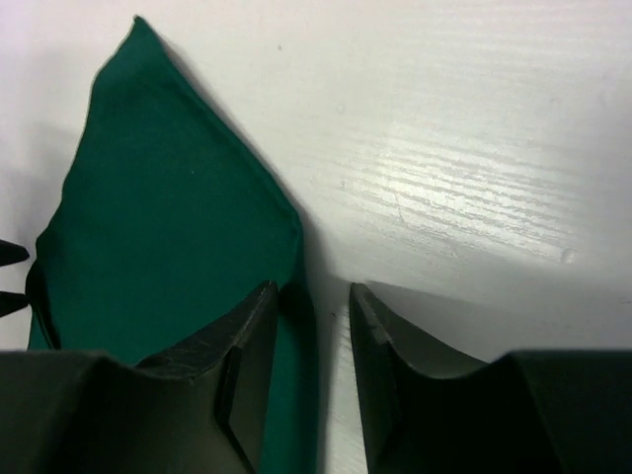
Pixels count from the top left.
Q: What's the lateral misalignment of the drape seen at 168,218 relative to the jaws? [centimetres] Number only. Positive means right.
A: -7.6
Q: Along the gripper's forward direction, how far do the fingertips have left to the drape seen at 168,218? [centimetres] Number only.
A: 6.3
